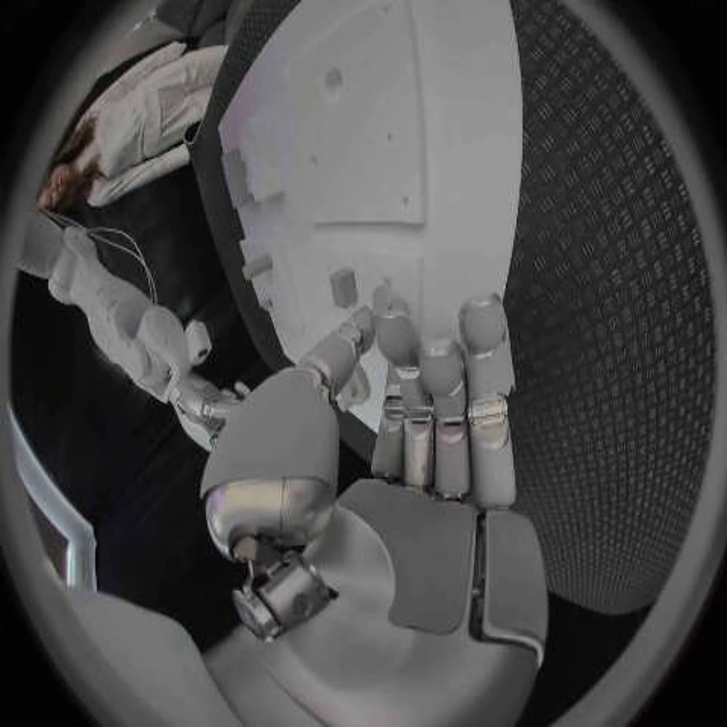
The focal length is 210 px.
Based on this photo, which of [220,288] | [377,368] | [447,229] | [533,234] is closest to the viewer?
[533,234]

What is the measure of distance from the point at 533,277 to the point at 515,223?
0.99 inches

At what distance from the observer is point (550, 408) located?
103 millimetres

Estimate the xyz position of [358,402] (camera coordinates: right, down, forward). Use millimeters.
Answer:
(-11, 39, 260)

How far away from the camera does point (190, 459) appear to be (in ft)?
2.83

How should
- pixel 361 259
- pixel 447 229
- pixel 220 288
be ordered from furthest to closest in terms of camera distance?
pixel 220 288, pixel 361 259, pixel 447 229

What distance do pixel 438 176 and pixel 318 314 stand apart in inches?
7.09

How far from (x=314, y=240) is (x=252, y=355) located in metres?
1.39

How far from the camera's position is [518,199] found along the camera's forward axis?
7.1 centimetres

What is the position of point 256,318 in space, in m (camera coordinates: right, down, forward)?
(-0.290, -0.094, 0.492)

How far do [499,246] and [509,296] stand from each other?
2.5 centimetres

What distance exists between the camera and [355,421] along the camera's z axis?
346 millimetres

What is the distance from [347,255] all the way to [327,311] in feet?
0.26

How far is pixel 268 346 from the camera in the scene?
52.8 cm

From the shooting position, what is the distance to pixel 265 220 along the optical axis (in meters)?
0.22

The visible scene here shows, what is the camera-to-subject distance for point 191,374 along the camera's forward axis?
0.26 metres

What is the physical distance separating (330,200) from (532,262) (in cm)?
13.6

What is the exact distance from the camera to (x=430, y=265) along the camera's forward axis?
11.9cm

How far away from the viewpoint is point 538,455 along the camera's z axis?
123 mm

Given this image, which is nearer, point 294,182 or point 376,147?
point 376,147

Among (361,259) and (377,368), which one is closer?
(361,259)

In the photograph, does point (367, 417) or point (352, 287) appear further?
point (367, 417)

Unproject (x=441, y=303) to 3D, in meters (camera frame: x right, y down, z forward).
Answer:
(0.049, -0.031, 0.128)
